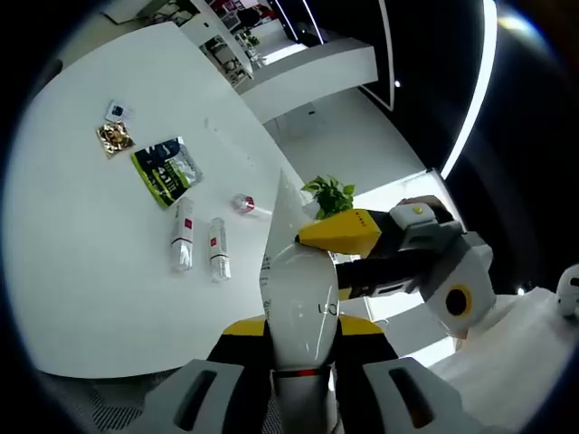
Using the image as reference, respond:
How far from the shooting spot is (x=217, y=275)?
30.9cm

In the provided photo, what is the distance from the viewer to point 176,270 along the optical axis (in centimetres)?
23.9

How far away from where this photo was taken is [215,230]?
13.45 inches

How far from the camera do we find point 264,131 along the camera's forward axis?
112.8cm

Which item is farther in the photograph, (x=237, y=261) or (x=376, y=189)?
(x=376, y=189)

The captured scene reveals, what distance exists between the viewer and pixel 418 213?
108 mm

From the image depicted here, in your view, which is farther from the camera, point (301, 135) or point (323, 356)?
point (301, 135)

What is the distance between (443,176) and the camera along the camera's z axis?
6.443 feet

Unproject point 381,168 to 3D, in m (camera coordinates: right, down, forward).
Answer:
(1.266, -0.926, 2.644)

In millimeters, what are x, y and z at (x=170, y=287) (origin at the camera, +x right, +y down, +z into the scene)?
(-181, 82, 216)

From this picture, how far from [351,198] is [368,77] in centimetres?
253.4

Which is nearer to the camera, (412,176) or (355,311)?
(355,311)

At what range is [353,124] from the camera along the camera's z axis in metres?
2.973

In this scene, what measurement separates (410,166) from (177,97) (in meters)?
3.036

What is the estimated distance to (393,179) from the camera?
2544 millimetres

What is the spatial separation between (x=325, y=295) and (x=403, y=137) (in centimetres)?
346.1

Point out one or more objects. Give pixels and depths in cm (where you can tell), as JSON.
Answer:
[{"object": "green sachet", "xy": [167, 170], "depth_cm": 27.5}, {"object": "potted plant", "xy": [327, 192], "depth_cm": 117.5}, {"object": "small packet", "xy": [117, 110]}, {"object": "white skincare tube", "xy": [298, 294], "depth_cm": 9.5}, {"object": "white table", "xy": [90, 271]}, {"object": "gold packet", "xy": [115, 137]}]

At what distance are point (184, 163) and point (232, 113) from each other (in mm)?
511
